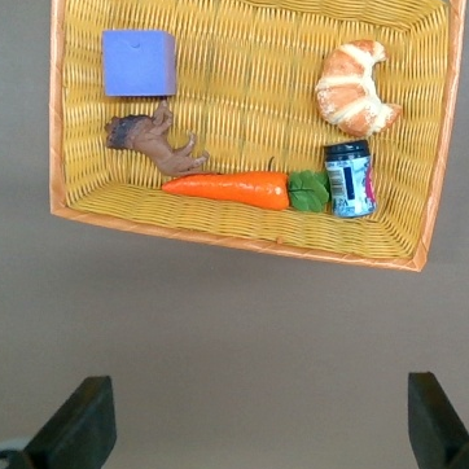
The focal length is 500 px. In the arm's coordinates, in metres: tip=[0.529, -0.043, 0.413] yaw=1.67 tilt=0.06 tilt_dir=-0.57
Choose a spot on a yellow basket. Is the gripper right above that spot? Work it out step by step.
Yellow basket: pixel (254, 18)
Going straight down, the gripper lands at: (295, 197)
Offset right in the image ≈ -0.044 m
Offset up in the image ≈ 0.188 m
Image right, in the arm's axes = (cos(yaw), sin(yaw)) = (cos(1.67), sin(1.67)) = (-0.099, 0.995)
Image up, in the arm's axes = (-sin(yaw), cos(yaw)) = (-0.995, -0.099)
Move = offset right · image right + offset up · image up = -0.044 · (-0.099, 0.995) + 0.188 · (-0.995, -0.099) = (-0.183, -0.062) m
Goal = tip + move = (0.529, -0.043) + (-0.183, -0.062) = (0.346, -0.105) m
Distance to move = √((-0.183)² + (-0.062)²) = 0.193 m
Lined up (within 0.02 m)? 0.193 ≥ 0.02, so no
